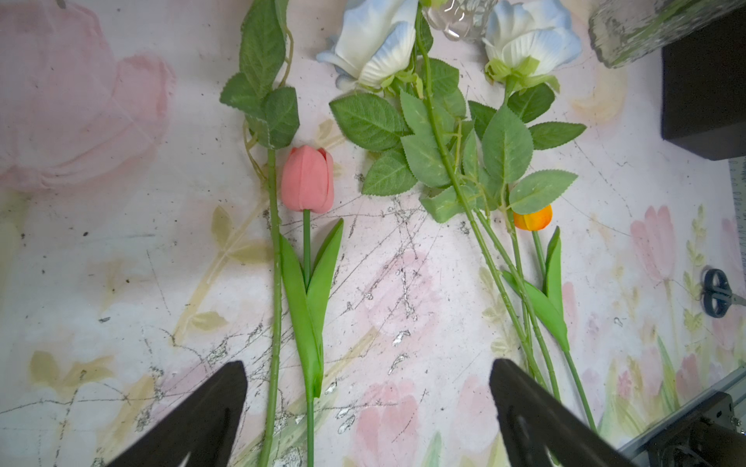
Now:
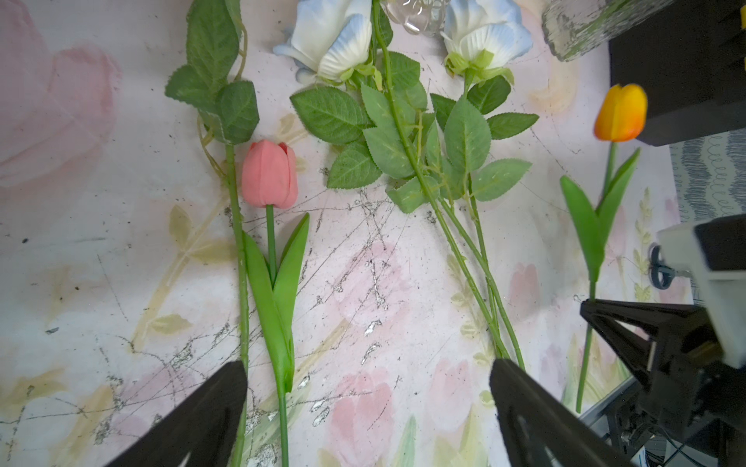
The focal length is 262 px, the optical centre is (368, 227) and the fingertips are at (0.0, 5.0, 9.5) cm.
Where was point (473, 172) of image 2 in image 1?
[511, 183]
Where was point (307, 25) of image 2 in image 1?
[352, 33]
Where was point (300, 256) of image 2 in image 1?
[333, 261]
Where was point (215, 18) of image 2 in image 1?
[266, 26]
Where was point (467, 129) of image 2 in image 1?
[508, 139]
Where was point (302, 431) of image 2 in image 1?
[327, 437]
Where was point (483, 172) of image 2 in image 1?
[522, 183]
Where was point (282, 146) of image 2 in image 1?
[321, 151]
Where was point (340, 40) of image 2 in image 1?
[384, 48]
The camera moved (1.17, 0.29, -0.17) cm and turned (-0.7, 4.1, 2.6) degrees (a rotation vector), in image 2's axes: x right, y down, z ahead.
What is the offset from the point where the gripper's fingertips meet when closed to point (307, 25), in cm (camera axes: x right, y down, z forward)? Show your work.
Same point in image 1: (352, 33)
Lens distortion: small
Without the rotation = (352, 33) rotated by (0.7, -4.1, -2.6) degrees = (324, 28)
Disparity in x = 324 − 307 = 17 px
Pixels from centre = 324 − 368 = -44 px
Depth = (focal length × move right − pixels from centre × move ahead) ÷ disparity = (262 × 1.17 − (-44) × (-0.17)) ÷ 17 = (306.54 − 7.48) ÷ 17 = 299.06 ÷ 17 = 17.6 cm
Right of the camera ≈ -4.1 cm
Down from the camera ≈ -12.7 cm
Offset = (right, down, depth) − fingertips = (-4.1, -12.7, 17.6) − (0.0, 5.0, 9.5) = (-4.1, -17.7, 8.1) cm
Between the fingers? no
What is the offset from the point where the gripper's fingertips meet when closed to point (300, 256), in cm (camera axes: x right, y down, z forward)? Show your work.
Same point in image 1: (333, 261)
Lens distortion: small
Without the rotation = (333, 261) rotated by (0.7, -4.1, -2.6) degrees = (315, 260)
Disparity in x = 315 − 300 = 15 px
Pixels from centre = 315 − 368 = -53 px
Depth = (focal length × move right − pixels from centre × move ahead) ÷ disparity = (262 × 1.17 − (-53) × (-0.17)) ÷ 15 = (306.54 − 9.01) ÷ 15 = 297.53 ÷ 15 = 19.8 cm
Right of the camera = (x − centre x) × depth ÷ focal length = (300 − 368) × 19.8 ÷ 262 = -5.1 cm
Down from the camera = (y − centre y) × depth ÷ focal length = (256 − 227) × 19.8 ÷ 262 = 2.2 cm
Offset = (right, down, depth) − fingertips = (-5.1, 2.2, 19.8) − (0.0, 5.0, 9.5) = (-5.1, -2.8, 10.3) cm
Between the fingers? no
